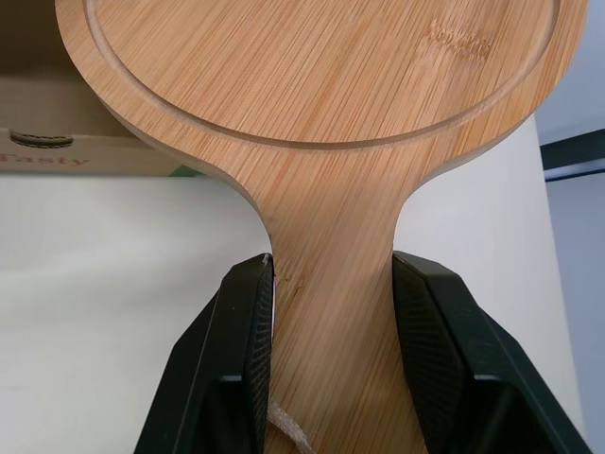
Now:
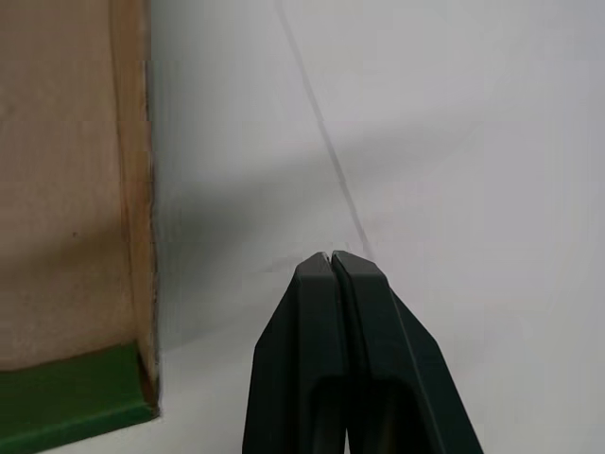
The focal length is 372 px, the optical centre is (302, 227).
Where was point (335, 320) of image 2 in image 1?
on the gripper
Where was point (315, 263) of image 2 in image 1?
on the gripper
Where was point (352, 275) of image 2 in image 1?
on the gripper
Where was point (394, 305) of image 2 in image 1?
on the gripper
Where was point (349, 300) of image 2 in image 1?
on the gripper
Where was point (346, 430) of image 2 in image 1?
on the gripper
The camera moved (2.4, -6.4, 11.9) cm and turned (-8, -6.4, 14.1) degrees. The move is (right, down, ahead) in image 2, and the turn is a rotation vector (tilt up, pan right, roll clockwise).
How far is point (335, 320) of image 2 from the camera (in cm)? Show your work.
Match in image 1: it moves with the camera, so can't triangulate
Depth ≈ 6.5 cm
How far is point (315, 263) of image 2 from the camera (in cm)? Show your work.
Match in image 1: it moves with the camera, so can't triangulate
Depth ≈ 8.6 cm
